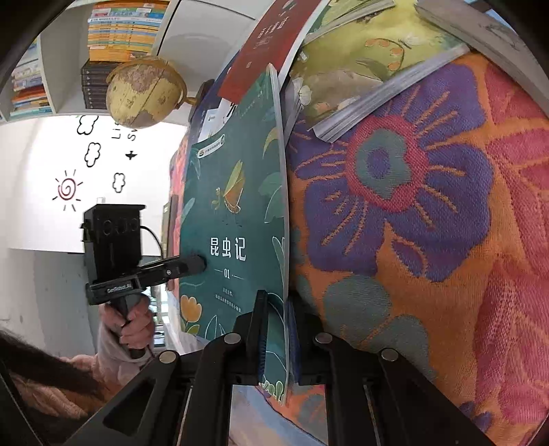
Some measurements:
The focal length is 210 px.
### Camera distance of the orange floral tablecloth seen at <428, 223>? (in inches) Leave out the unit. Answer absent if you can't see it.
2.4

